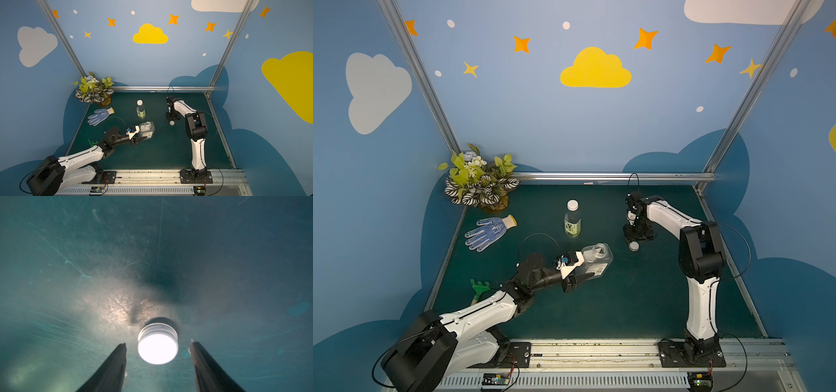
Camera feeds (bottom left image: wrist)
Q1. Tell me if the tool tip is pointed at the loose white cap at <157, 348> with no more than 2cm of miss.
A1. yes

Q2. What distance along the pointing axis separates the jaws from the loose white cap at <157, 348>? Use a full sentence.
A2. For the fingertips to be even with the loose white cap at <157, 348>, the arm must advance 7mm.

